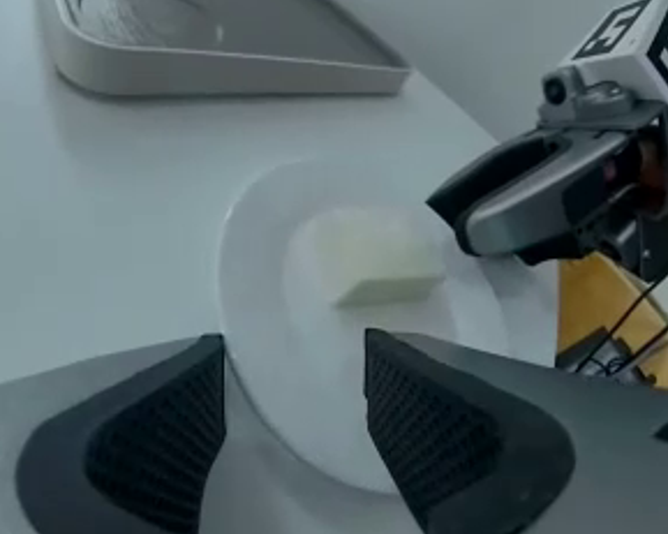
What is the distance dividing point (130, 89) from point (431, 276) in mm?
172

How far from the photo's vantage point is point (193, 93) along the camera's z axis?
16.4 centimetres

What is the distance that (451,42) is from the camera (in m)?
0.493

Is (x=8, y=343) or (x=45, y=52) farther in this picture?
(x=45, y=52)

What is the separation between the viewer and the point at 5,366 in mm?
81

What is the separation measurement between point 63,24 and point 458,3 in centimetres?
57.6

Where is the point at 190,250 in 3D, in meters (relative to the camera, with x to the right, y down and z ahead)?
(-0.056, -0.005, 0.132)

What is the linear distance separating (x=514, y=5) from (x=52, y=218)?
0.629 metres

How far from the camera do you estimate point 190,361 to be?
84 mm

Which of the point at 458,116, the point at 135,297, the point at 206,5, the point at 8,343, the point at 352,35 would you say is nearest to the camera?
the point at 8,343

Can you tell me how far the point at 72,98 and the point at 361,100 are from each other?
228mm

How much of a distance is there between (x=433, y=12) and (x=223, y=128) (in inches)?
20.17

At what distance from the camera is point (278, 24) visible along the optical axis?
0.248 m

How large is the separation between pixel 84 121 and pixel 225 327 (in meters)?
0.115

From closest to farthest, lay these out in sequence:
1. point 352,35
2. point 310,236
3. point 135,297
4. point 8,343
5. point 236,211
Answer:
point 8,343
point 135,297
point 236,211
point 310,236
point 352,35

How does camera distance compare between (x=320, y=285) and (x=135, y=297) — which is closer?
(x=135, y=297)

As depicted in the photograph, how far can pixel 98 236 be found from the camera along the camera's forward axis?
112 millimetres

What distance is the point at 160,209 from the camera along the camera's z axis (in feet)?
0.433

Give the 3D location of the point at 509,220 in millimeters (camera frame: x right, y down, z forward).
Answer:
(87, -19, 166)

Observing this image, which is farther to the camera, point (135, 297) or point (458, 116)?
point (458, 116)

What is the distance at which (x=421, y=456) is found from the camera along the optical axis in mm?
84

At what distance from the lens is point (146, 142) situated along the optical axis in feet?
0.464

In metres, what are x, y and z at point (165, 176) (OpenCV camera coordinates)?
(-0.075, -0.037, 0.140)
